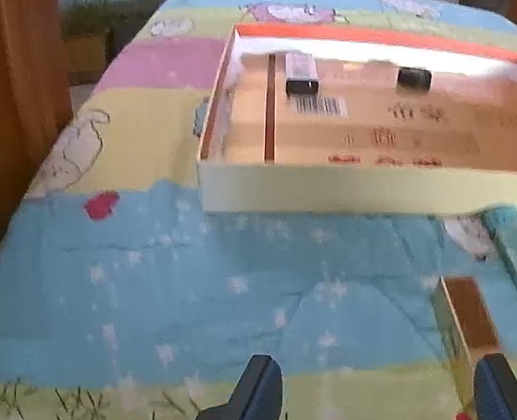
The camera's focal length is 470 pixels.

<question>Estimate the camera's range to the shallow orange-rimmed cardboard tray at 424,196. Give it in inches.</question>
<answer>Roughly 10 inches from the viewpoint.</answer>
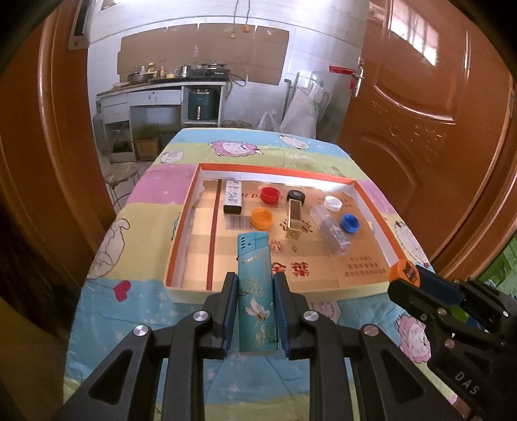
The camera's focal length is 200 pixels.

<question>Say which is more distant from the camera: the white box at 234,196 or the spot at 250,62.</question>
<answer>the spot at 250,62</answer>
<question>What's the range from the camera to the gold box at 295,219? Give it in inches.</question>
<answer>It's about 10 inches away.</answer>
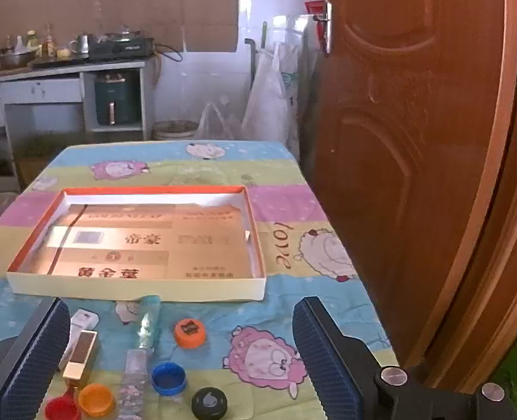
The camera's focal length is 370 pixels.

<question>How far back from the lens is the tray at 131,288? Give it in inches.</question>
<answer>The camera is 15 inches from the tray at 131,288.</answer>
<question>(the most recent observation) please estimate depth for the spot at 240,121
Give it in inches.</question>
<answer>Its depth is about 74 inches.</answer>
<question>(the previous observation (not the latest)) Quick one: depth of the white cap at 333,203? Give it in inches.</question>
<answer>Roughly 12 inches.</answer>
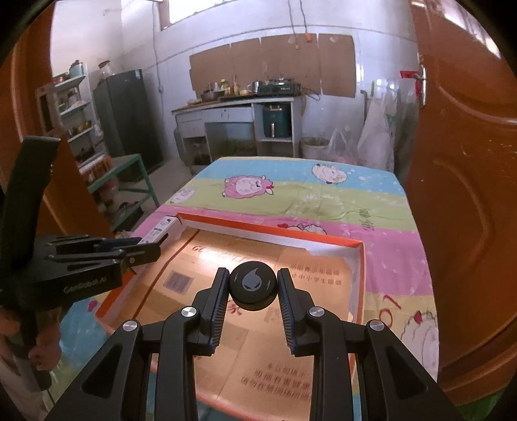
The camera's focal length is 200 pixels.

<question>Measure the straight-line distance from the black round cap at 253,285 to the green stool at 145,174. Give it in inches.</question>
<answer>Estimated: 67 inches.</answer>
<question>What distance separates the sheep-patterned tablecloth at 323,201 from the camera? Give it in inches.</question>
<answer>15 inches or so.</answer>
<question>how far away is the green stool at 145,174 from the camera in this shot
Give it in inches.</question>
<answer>58 inches, roughly.</answer>
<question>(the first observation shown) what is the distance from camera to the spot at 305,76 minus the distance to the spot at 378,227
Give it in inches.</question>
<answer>The gap is 4 inches.</answer>
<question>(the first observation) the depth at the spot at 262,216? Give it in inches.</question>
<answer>It's about 10 inches away.</answer>
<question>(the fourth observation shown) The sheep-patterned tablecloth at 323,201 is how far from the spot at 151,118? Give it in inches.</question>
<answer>The distance is about 111 inches.</answer>
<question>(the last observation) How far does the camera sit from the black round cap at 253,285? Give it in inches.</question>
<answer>I'd say 4 inches.</answer>
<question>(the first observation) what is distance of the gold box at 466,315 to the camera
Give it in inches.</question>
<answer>It's 7 inches away.</answer>
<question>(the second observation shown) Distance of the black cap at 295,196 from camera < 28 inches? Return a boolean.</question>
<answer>True</answer>
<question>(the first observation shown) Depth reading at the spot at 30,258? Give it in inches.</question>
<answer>I'd estimate 9 inches.</answer>
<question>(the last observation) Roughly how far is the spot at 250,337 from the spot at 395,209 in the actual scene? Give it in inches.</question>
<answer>It's about 14 inches.</answer>
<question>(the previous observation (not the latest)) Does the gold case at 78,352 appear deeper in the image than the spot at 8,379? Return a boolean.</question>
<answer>True</answer>
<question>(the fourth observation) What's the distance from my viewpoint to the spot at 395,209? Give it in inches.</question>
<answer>13 inches, roughly.</answer>
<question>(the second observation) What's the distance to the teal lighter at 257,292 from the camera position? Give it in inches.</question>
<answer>Somewhere near 4 inches.</answer>
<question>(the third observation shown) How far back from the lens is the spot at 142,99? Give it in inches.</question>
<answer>Roughly 71 inches from the viewpoint.</answer>
